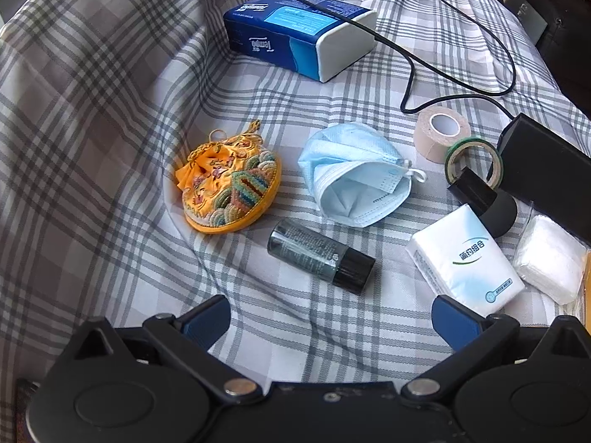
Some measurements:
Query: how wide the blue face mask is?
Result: 0.084 m
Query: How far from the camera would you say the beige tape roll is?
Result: 0.260 m
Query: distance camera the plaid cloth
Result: 0.193 m
